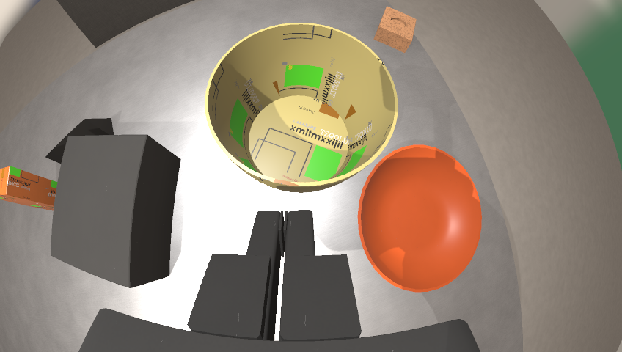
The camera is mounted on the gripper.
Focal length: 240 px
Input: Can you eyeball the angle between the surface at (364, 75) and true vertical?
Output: 5 degrees
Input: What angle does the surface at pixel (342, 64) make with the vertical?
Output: 6 degrees
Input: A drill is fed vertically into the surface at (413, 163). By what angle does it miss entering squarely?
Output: 44 degrees
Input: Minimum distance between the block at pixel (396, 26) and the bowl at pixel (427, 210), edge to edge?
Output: 6 inches
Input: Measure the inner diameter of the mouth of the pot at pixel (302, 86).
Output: 5 inches
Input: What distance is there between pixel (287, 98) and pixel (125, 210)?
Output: 8 inches
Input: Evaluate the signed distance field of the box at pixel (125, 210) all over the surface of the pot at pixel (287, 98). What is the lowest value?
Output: 3 inches
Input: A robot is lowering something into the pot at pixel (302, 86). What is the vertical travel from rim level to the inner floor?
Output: 4 inches
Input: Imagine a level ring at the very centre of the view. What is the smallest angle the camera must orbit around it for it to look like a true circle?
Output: 14 degrees
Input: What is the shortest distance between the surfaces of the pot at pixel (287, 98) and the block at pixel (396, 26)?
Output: 5 inches
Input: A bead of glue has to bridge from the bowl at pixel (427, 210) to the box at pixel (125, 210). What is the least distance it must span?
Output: 7 inches
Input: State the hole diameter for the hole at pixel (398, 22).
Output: 1 inch
